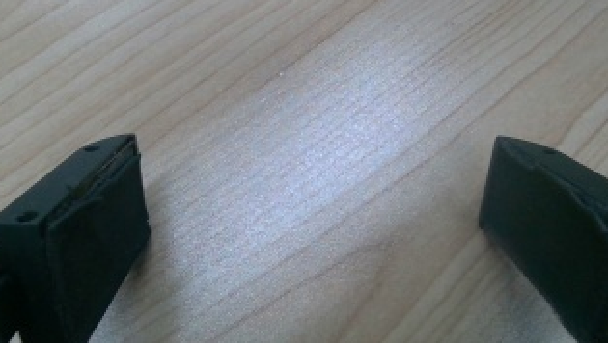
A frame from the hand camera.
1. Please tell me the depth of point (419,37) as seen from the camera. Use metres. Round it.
0.13 m
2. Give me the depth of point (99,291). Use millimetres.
72 mm
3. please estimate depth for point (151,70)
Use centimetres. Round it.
12 cm
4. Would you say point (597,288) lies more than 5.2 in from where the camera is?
No
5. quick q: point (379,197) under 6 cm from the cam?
No
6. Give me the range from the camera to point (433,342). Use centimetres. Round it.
9 cm
